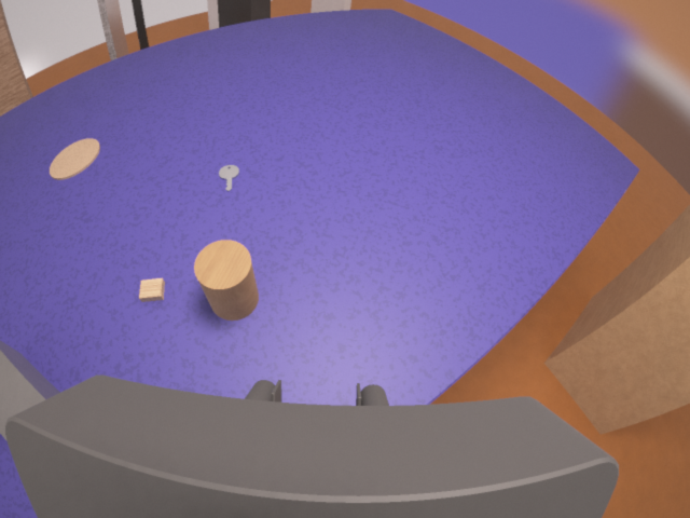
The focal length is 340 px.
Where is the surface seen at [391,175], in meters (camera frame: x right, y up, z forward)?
(0.063, 0.112, 0.445)

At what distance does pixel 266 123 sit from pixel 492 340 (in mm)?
433

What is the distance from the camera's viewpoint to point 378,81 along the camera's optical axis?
0.611 metres

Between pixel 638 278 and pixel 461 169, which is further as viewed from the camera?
pixel 638 278

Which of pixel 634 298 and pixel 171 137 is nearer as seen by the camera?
pixel 171 137

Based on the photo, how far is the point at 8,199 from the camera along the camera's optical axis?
354 mm

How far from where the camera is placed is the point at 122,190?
383mm

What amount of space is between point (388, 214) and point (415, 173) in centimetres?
9.4

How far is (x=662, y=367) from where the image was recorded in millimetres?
703

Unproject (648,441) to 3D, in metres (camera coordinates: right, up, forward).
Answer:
(1.423, -0.857, 0.968)

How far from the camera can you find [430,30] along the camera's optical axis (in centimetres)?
90.4

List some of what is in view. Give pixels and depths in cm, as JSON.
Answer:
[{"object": "coaster", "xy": [74, 159], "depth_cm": 40.7}, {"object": "cylinder", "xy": [228, 278], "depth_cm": 26.1}, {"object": "key", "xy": [229, 175], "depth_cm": 40.9}, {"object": "block", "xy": [152, 289], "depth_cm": 30.0}]

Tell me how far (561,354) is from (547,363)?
3.84 inches

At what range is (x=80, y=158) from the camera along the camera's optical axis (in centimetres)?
40.9

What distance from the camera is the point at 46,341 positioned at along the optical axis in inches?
10.09

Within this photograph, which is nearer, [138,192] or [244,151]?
[138,192]

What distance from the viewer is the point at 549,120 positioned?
641 mm

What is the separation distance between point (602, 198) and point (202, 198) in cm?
66.5
